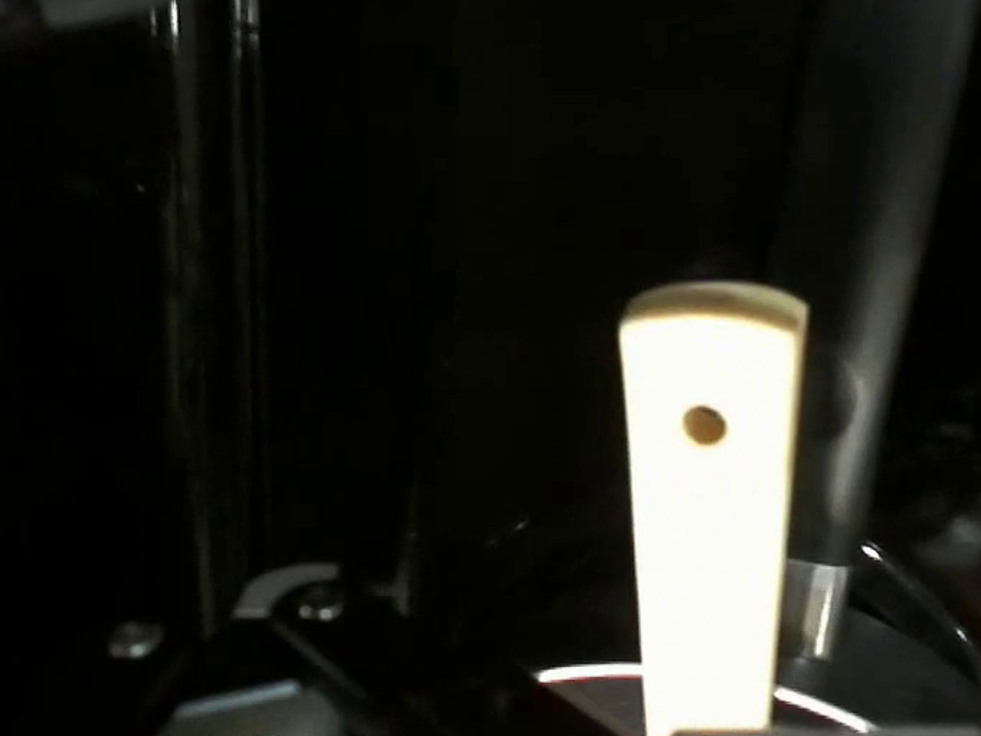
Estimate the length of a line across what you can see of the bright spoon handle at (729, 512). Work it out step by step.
Actual size ≈ 2.5 cm
Edge pixels: (631, 512), (791, 512)
Size in pixels = 791 − 631 = 160 px
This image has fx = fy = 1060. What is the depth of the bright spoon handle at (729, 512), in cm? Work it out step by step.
Distance from the camera = focal length × actual size / size in pixels = 1060 × 2.5 / 160 = 16.6 cm
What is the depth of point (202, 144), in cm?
33.2
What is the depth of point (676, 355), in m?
0.16
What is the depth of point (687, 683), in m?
0.19
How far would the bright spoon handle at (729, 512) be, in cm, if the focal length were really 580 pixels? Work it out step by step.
Distance from the camera = focal length × actual size / size in pixels = 580 × 2.5 / 160 = 9.1 cm
